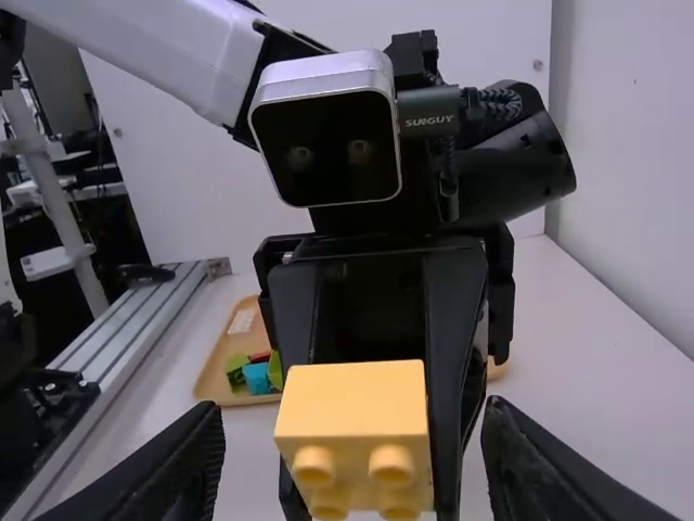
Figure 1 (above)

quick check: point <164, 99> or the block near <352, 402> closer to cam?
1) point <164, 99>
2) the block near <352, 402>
2)
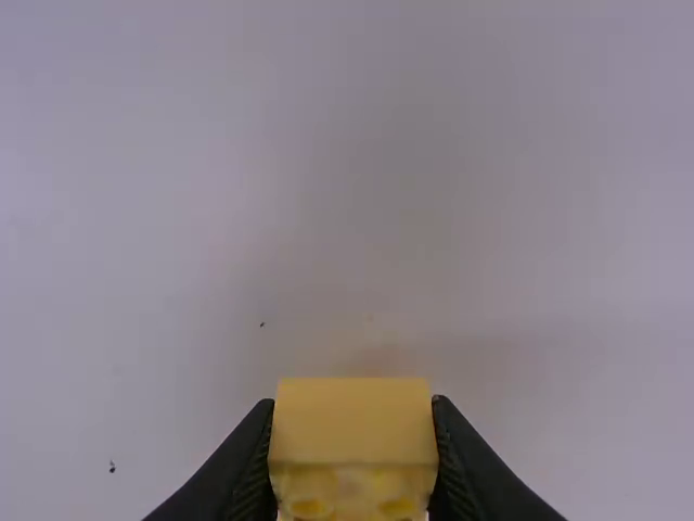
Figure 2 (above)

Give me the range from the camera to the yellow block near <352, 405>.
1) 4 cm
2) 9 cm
2)
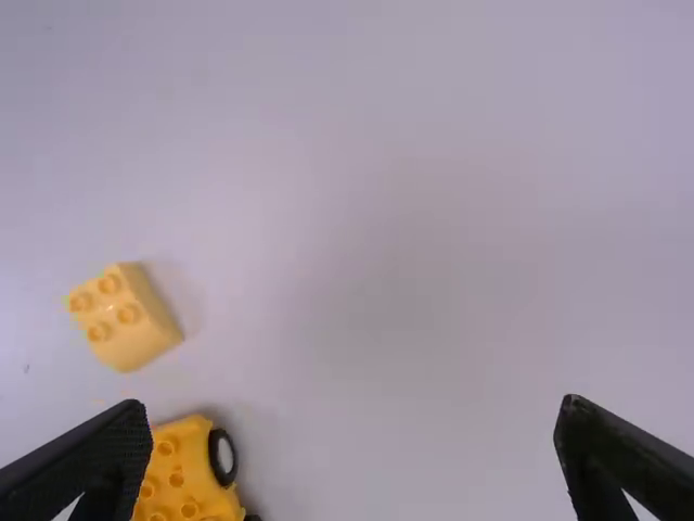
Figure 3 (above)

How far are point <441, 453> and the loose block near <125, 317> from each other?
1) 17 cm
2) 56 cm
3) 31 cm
1)
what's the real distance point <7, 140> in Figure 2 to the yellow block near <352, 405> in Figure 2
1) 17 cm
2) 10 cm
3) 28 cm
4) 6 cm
2)
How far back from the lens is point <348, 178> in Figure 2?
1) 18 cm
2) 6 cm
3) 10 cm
3)
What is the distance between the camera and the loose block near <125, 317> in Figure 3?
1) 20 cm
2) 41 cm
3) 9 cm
1)
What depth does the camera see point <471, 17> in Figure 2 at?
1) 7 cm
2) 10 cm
2)
